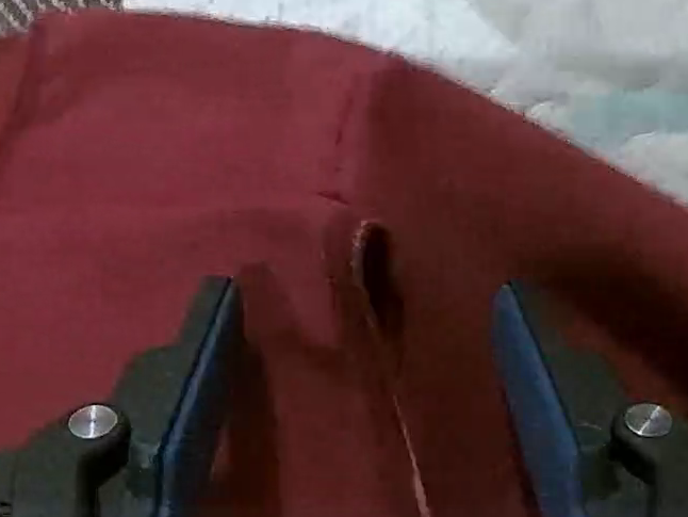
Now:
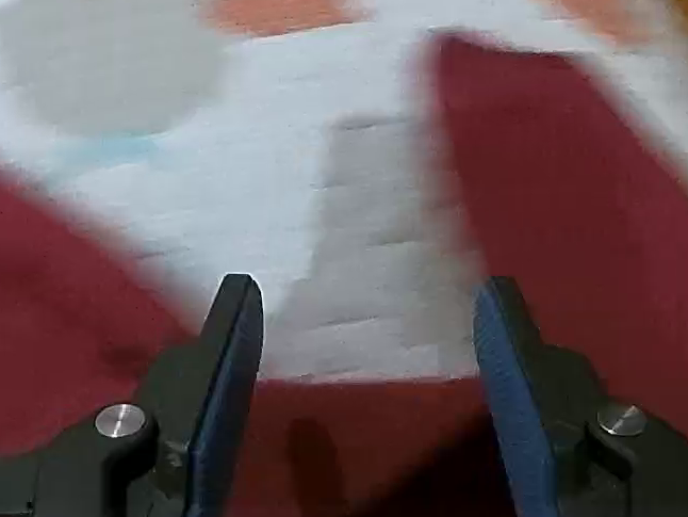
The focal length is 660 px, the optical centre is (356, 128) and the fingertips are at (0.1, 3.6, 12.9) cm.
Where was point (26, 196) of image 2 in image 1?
[592, 156]
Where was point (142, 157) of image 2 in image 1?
out of view
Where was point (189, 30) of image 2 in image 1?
out of view
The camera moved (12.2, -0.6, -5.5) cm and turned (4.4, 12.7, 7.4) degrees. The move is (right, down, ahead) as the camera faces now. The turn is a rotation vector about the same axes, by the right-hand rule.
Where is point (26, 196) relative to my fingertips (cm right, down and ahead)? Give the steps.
Same point in image 1: (592, 156)
Lens distortion: too large to triangulate
Estimated depth: about 18.5 cm
Right of the camera: about -10.2 cm
Down from the camera: about 2.1 cm
Offset = (right, down, depth) - fingertips = (-10.2, 2.1, 18.5) - (0.1, 3.6, 12.9) = (-10.3, -1.5, 5.6) cm
Between the fingers? no
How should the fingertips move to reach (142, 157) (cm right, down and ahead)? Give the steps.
Same point in image 1: out of view, so can't triangulate
Estimated depth: about 21.7 cm
Right of the camera: about -7.3 cm
Down from the camera: about 1.0 cm
Offset = (right, down, depth) - fingertips = (-7.3, 1.0, 21.7) - (0.1, 3.6, 12.9) = (-7.4, -2.6, 8.8) cm
Between the fingers? no
